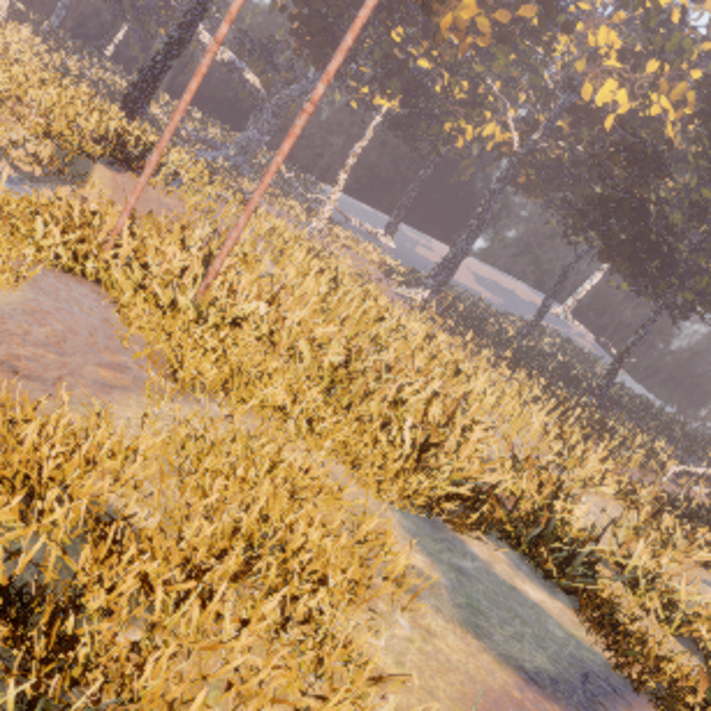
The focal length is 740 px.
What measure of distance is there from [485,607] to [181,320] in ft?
21.7

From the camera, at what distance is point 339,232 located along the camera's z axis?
67.2m

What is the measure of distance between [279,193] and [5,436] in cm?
6557

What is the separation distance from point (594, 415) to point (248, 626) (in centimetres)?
3481

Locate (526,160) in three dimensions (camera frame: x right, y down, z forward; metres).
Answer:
(11.48, -12.97, 55.09)

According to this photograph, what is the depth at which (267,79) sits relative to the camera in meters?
78.8

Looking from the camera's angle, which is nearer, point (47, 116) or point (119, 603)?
point (119, 603)

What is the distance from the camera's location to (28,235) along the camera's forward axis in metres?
12.8

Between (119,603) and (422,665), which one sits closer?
(119,603)

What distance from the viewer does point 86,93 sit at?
106 feet

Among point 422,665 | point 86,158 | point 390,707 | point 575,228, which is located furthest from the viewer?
point 575,228

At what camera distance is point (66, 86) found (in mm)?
31336

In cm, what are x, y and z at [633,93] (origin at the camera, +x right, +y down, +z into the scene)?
(1772, -1653, 5325)

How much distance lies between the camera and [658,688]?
9059 mm

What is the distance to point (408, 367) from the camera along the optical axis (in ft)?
60.2

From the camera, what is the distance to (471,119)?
2241 inches

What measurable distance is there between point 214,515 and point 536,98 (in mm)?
57457

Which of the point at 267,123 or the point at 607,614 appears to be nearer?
the point at 607,614

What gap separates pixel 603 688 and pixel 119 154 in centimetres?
2348

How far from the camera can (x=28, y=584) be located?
437 cm

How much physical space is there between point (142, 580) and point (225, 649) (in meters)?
0.76

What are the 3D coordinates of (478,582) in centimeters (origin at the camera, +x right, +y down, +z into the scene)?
(150, 289, 920)

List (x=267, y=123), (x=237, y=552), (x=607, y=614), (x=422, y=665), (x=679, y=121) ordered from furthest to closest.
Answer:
(x=267, y=123), (x=679, y=121), (x=607, y=614), (x=422, y=665), (x=237, y=552)
